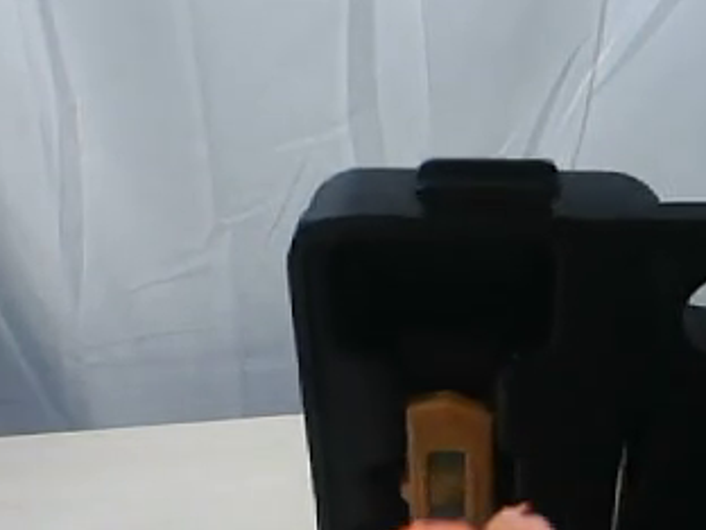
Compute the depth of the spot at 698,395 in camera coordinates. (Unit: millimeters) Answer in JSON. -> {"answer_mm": 244}
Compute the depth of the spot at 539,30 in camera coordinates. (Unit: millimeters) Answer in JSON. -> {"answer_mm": 665}
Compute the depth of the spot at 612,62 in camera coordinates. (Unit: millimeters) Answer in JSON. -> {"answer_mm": 671}
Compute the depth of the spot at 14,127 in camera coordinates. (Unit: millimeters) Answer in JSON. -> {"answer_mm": 682}
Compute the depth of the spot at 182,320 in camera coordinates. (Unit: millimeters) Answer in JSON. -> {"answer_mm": 725}
